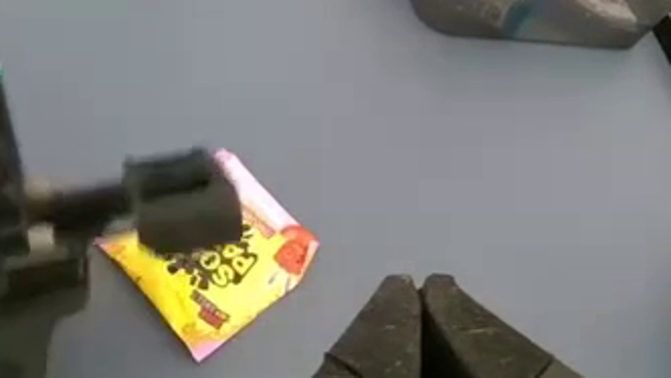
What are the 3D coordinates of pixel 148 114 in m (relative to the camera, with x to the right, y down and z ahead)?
(-0.093, -0.037, 0.332)

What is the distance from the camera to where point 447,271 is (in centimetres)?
32.1

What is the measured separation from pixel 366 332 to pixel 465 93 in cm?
33.2

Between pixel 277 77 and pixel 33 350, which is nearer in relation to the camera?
pixel 33 350

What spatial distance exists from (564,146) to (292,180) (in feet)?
0.57

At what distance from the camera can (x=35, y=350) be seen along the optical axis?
0.678 ft

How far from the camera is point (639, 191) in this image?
1.272 ft

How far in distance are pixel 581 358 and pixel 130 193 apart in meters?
0.23

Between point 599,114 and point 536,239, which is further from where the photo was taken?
point 599,114

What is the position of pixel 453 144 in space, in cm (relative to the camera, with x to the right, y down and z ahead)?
(6.8, -2.5, 37.1)

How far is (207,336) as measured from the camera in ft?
0.89

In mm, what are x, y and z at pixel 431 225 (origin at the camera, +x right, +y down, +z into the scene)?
(50, 19, 335)

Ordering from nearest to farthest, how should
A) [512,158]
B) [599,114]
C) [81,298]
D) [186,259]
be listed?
[81,298], [186,259], [512,158], [599,114]

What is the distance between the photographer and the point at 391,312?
0.292ft

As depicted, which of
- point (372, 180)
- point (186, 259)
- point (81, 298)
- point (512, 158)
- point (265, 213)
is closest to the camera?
point (81, 298)

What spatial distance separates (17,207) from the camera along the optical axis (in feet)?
0.50

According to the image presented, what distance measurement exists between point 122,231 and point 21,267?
0.107 ft

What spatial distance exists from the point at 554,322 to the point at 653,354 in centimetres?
5.5

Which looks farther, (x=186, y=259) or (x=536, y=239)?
(x=536, y=239)

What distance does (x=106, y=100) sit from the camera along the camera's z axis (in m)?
0.33

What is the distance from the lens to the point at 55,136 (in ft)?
1.02

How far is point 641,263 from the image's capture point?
0.35 meters

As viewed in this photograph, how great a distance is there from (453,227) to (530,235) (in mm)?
45
